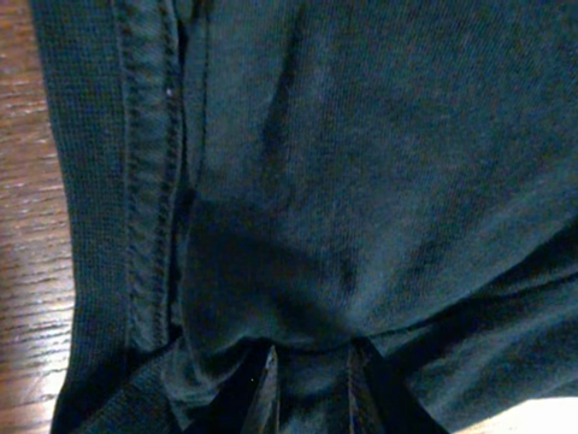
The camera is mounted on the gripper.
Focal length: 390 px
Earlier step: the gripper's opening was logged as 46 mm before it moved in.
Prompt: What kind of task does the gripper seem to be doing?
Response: Handling or folding a garment

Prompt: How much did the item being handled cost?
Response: The photo can't show its price, so I can't tell.

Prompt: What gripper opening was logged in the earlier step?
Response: 46 mm

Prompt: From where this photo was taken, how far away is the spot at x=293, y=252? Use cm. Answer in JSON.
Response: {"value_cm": 9.1}

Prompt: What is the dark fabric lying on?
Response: The dark fabric is lying on a brown wooden-looking surface.

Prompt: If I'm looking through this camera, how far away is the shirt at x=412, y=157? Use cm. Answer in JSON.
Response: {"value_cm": 8.6}

